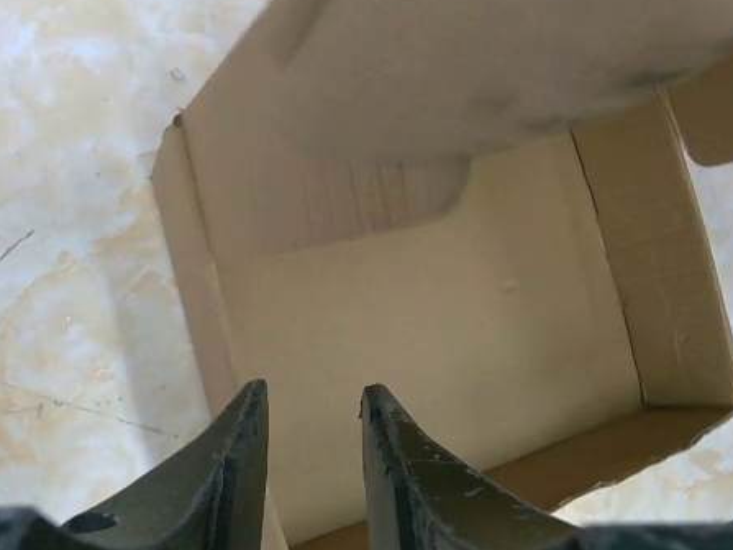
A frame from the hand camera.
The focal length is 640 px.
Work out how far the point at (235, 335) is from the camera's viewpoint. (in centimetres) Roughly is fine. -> 29
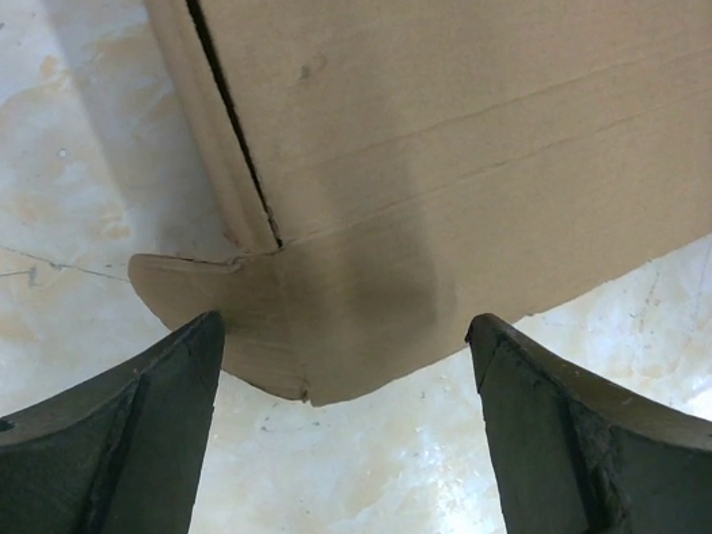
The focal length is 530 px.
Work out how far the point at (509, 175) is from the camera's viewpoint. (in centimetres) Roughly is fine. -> 15
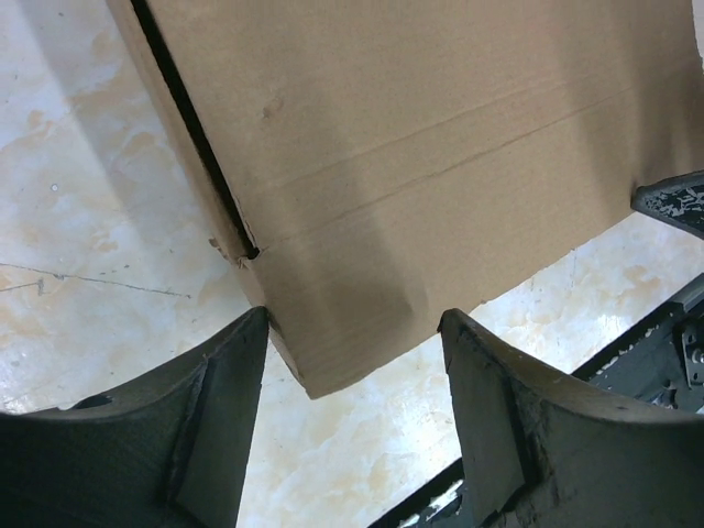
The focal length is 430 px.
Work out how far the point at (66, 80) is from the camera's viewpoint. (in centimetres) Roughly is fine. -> 16
